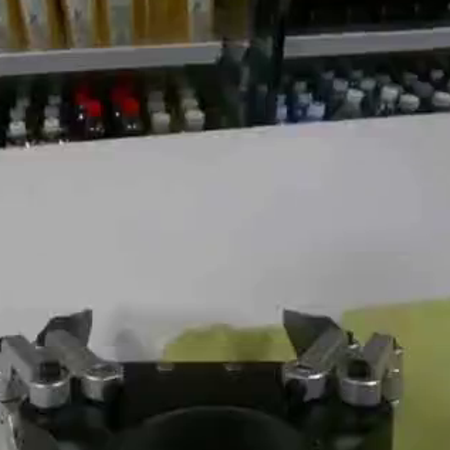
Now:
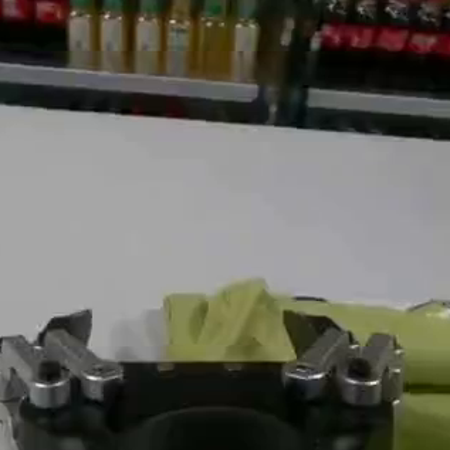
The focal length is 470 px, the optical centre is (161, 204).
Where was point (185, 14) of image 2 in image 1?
out of view
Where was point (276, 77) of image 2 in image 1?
[241, 27]
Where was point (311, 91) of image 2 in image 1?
[286, 40]
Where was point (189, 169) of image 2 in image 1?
[181, 243]
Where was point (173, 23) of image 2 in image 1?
out of view
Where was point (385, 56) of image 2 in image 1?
out of view
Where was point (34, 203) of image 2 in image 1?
out of view
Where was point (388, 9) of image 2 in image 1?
out of view
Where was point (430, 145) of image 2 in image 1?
out of view
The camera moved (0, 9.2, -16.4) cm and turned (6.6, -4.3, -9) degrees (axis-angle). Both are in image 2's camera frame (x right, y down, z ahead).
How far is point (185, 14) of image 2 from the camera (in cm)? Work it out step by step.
In image 1: out of view, so can't triangulate
Estimated depth ≈ 101.7 cm
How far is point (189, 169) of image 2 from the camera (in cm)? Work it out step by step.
In image 1: (181, 243)
Lens distortion: small
Without the rotation = (181, 243) rotated by (-6.6, 4.3, 9) degrees = (206, 304)
Parallax in y = 304 - 169 = 135 px
Pixels from centre = 304 - 204 = 100 px
Depth = (focal length * move down - pixels from centre * move ahead) / parallax = (470 * 9.2 - 100 * (-16.4)) / 135 = (4324 - (-1640)) / 135 = 5964 / 135 = 44.2 cm
